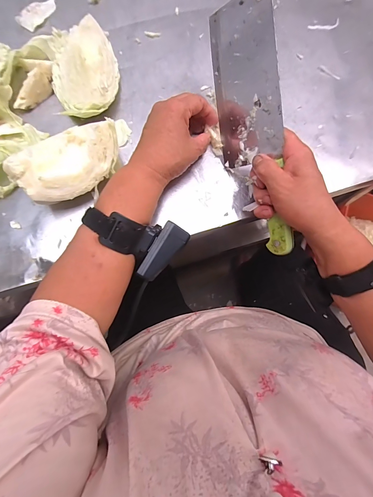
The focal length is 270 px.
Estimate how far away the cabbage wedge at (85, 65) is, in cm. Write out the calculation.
Opposite edges: (87, 14), (86, 118)
Physical span ≈ 13.9 cm
Apparent span = sqrt((87 - 86)^2 + (118 - 14)^2) = 104 px
Distance from the camera = focal length * physical span / apparent span = 270 * 13.9 / 104 = 36.1 cm
